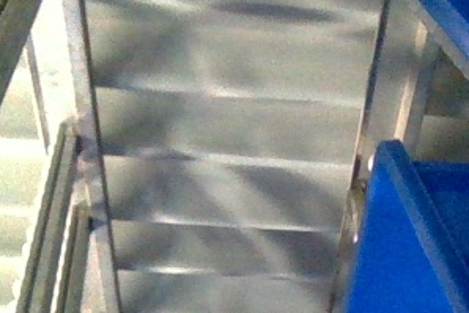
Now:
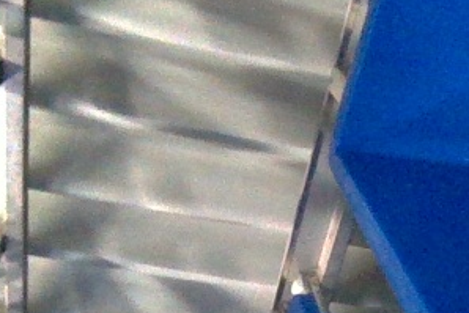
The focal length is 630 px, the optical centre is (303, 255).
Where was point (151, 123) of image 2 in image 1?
[209, 3]
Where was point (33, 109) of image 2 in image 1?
[89, 1]
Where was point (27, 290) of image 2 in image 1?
[107, 189]
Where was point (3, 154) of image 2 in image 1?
[66, 51]
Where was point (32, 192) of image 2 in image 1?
[99, 90]
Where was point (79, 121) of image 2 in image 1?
[136, 10]
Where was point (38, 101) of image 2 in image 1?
out of view
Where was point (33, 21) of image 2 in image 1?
out of view
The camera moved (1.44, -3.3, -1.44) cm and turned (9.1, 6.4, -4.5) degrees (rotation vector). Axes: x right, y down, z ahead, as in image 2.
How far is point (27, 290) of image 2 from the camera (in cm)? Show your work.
Same point in image 1: (107, 189)
Lens distortion: small
Corrected for the turn = (107, 189) rotated by (-9.1, -6.4, 4.5) degrees = (30, 270)
Shift in y = 270 - 290 = -20 px
Pixels from centre = 270 - 255 = 15 px
Depth = (focal length · move down - pixels from centre · move ahead) / shift = (630 · (-3.3) - 15 · (-1.44)) / (-20) = (-2079 - (-21.6)) / (-20) = -2057.4 / (-20) = 102.9 cm
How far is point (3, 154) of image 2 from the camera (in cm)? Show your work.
Same point in image 1: (66, 51)
Lens distortion: small
Corrected for the turn = (66, 51) rotated by (-9.1, -6.4, 4.5) degrees = (7, 129)
Shift in y = 129 - 154 = -25 px
Pixels from centre = 129 - 255 = -126 px
Depth = (focal length · move down - pixels from centre · move ahead) / shift = (630 · (-3.3) - (-126) · (-1.44)) / (-25) = (-2079 - 181.44) / (-25) = -2260.44 / (-25) = 90.4 cm
